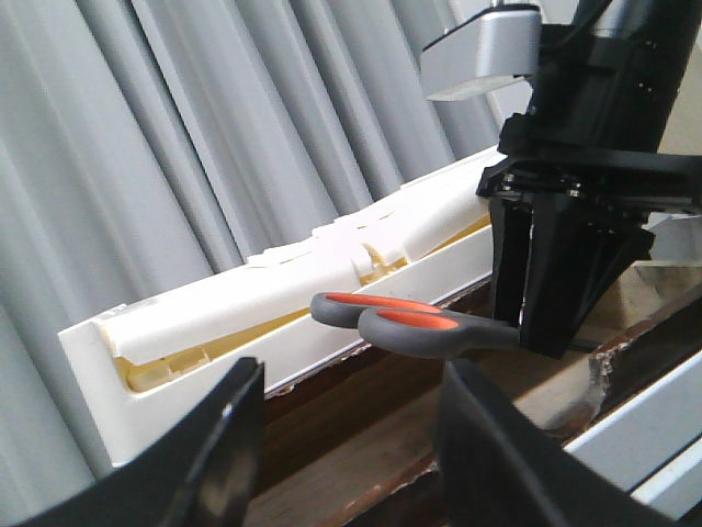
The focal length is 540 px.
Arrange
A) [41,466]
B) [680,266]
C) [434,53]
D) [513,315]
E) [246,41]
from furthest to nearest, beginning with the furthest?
[246,41], [41,466], [680,266], [513,315], [434,53]

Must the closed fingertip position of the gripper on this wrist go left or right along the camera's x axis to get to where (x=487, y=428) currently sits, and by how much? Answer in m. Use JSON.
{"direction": "right", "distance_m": 0.021}

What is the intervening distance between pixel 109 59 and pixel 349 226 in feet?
1.933

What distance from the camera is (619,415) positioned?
8.10 inches

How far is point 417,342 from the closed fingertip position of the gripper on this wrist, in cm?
9.2

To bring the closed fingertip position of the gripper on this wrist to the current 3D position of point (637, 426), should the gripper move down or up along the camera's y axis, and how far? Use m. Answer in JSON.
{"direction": "down", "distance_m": 0.037}

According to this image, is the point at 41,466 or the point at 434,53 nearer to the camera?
the point at 434,53

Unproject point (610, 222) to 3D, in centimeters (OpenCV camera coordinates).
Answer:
(11.8, -0.9, 24.9)

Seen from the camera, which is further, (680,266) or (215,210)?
(215,210)

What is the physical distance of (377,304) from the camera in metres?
0.245

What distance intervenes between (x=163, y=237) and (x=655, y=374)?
0.695 metres

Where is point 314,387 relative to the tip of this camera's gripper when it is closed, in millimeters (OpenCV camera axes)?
(-19, 43, 168)

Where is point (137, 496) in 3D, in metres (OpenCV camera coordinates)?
(-0.025, 0.030, 0.065)

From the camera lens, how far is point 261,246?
86.0 centimetres

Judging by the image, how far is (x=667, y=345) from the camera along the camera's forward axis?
0.728 feet

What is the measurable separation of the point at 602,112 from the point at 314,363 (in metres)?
0.188

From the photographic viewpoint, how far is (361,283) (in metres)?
0.310

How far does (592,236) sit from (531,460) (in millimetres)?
203

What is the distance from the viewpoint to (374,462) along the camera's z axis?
33.5cm

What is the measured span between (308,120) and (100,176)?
33.0 cm

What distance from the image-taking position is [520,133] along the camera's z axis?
270 mm

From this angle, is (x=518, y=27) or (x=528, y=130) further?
(x=528, y=130)

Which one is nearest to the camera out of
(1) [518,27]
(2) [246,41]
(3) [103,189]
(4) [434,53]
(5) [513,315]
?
(1) [518,27]

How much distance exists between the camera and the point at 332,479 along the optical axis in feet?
1.084

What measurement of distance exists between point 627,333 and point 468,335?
0.063 meters

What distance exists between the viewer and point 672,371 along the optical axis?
217mm

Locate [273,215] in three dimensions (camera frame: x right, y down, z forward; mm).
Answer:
(-128, -42, 885)
